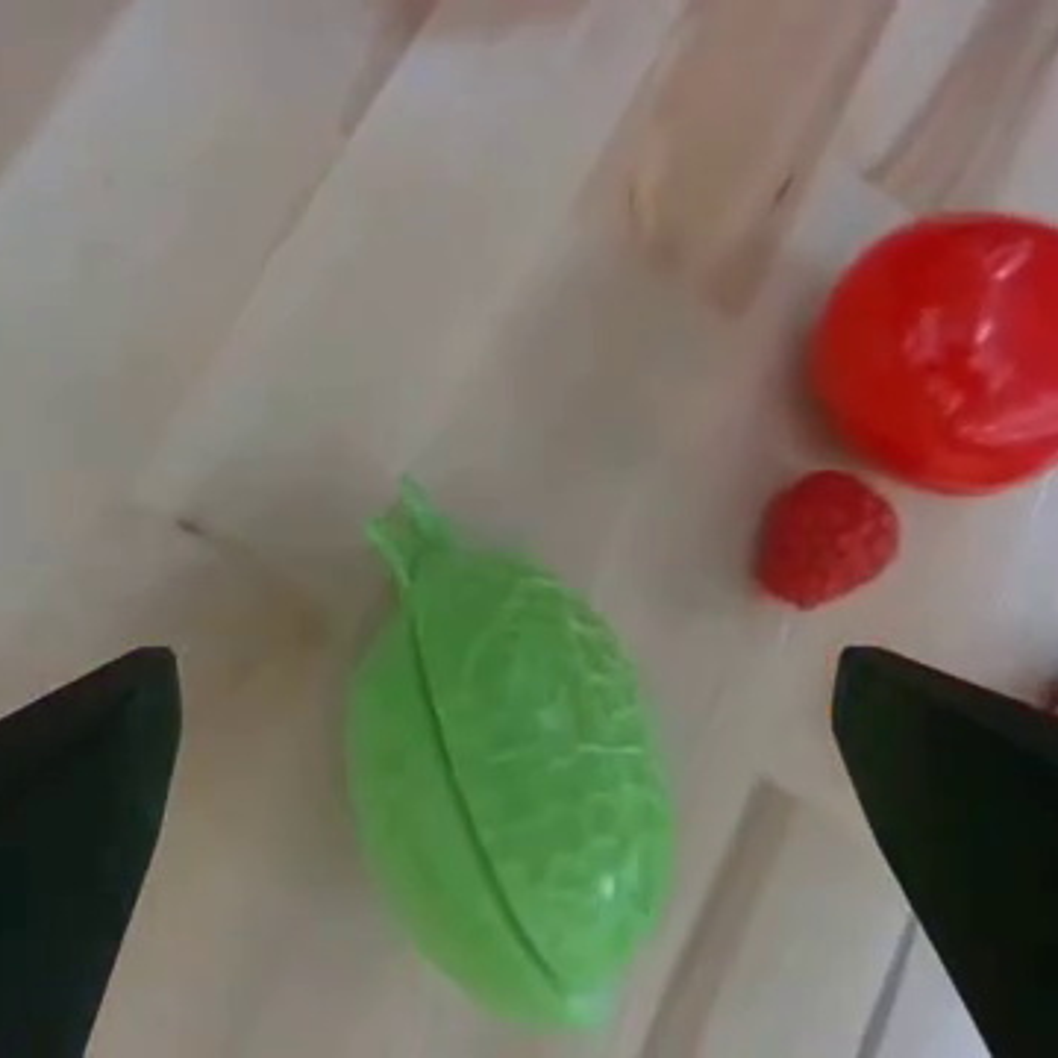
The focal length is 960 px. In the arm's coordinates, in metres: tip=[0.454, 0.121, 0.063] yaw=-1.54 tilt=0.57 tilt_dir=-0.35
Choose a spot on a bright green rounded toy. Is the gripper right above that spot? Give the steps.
Bright green rounded toy: at (512, 806)
Spot straight below the gripper: (480, 687)
Error right in the picture: about 0.004 m
Error up in the picture: about -0.015 m
Picture right, in the arm's axes = (cos(yaw), sin(yaw)) = (cos(-1.54), sin(-1.54)) = (0.031, -1.000)
Picture up, in the arm's axes = (-sin(yaw), cos(yaw)) = (1.000, 0.031)
Move = error right * picture right + error up * picture up = 0.004 * (0.031, -1.000) + (-0.015) * (1.000, 0.031) = (-0.015, -0.004) m
Goal = tip + move = (0.454, 0.121) + (-0.015, -0.004) = (0.439, 0.117) m
Distance to move = sqrt((-0.015)^2 + (-0.004)^2) = 0.016 m
Lined up (within 0.02 m)? 0.016 < 0.02, so yes
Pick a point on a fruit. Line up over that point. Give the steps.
Fruit: at (974, 333)
Spot straight below the gripper: (480, 687)
Error right in the picture: about 0.092 m
Error up in the picture: about 0.062 m
Picture right, in the arm's axes = (cos(yaw), sin(yaw)) = (cos(-1.54), sin(-1.54)) = (0.031, -1.000)
Picture up, in the arm's axes = (-sin(yaw), cos(yaw)) = (1.000, 0.031)
Move = error right * picture right + error up * picture up = 0.092 * (0.031, -1.000) + 0.062 * (1.000, 0.031) = (0.065, -0.090) m
Goal = tip + move = (0.454, 0.121) + (0.065, -0.090) = (0.519, 0.031) m
Distance to move = sqrt(0.065^2 + (-0.090)^2) = 0.111 m
Lined up already (within 0.02 m)? 0.111 >= 0.02, so no
